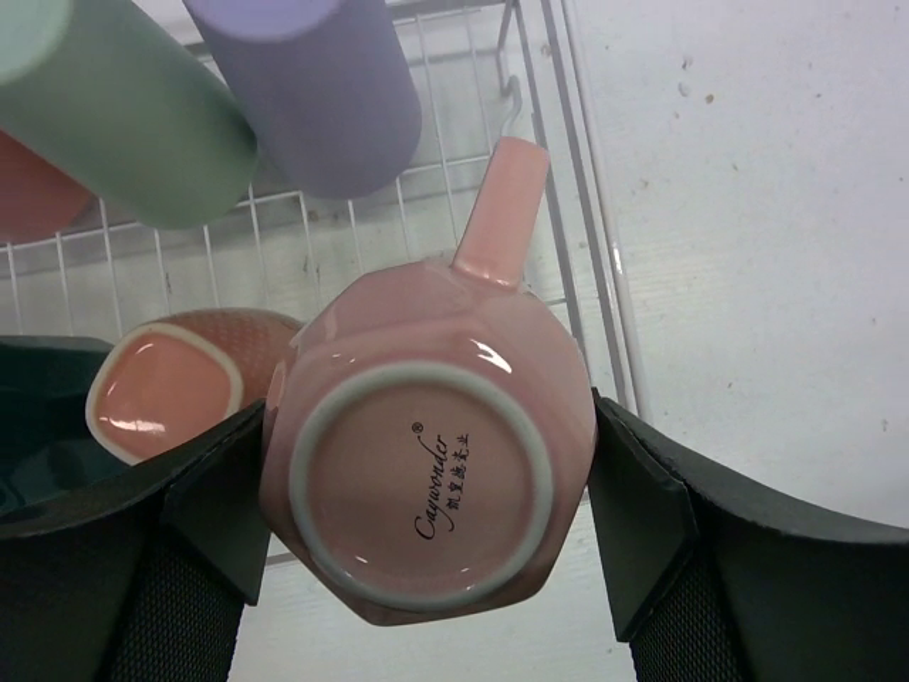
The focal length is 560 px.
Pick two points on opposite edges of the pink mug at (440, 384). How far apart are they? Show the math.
Physical span ≈ 6.8 cm
Opposite edges: (265, 418), (582, 358)
Span in pixels = √((582 - 265)² + (418 - 358)²) = 323 px
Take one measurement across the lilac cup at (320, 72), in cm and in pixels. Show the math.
Physical span ≈ 6.9 cm
Opposite edges: (245, 114), (395, 32)
Span in pixels = √((395 - 245)² + (114 - 32)²) = 171 px
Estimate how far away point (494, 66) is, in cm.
34.5
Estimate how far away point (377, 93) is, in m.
0.222
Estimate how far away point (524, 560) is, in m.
0.102
